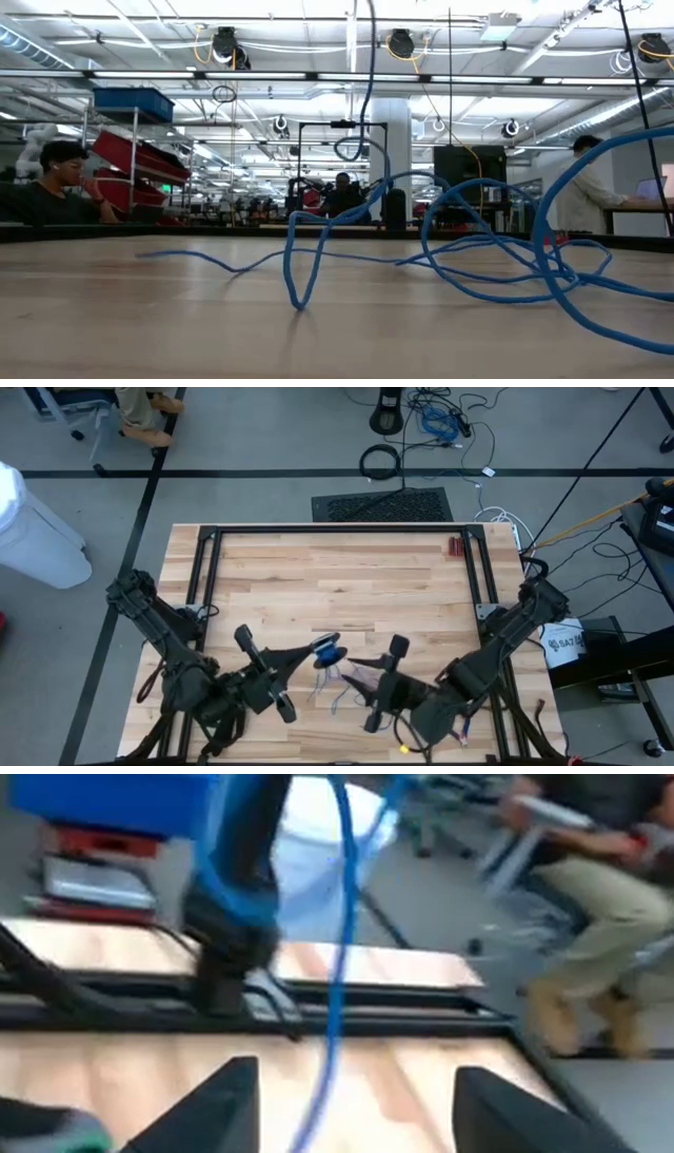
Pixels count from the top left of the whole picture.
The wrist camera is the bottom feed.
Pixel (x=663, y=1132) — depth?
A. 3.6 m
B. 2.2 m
B
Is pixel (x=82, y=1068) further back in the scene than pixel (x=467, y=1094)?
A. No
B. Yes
B
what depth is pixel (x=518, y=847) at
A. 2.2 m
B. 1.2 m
A
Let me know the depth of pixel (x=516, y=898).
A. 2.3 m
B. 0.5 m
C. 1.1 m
A
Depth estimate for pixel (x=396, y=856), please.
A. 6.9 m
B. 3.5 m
B
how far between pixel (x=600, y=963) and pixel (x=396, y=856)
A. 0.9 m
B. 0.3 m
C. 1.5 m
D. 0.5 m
C
